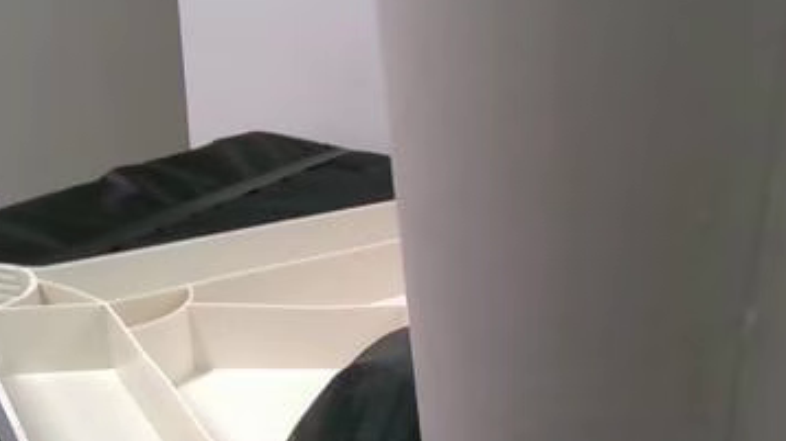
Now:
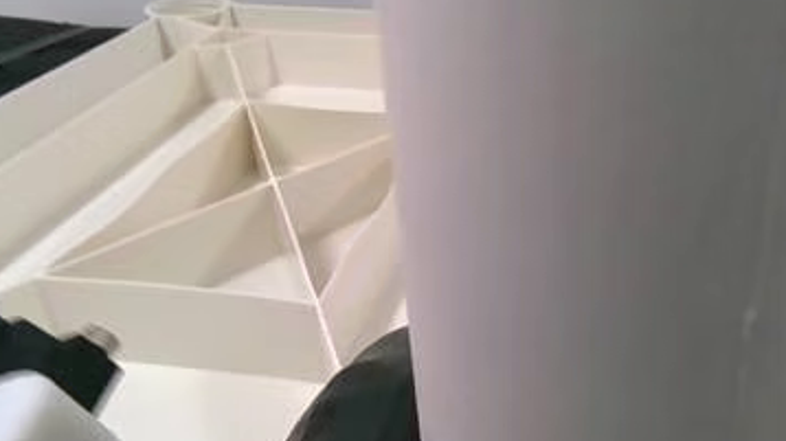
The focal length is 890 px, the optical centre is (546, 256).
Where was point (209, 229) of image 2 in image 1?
hidden
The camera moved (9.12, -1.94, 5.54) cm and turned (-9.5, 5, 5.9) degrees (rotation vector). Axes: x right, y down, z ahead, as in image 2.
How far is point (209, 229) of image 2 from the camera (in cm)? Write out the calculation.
In image 1: hidden, so can't triangulate
Depth by eye ~ 34.1 cm
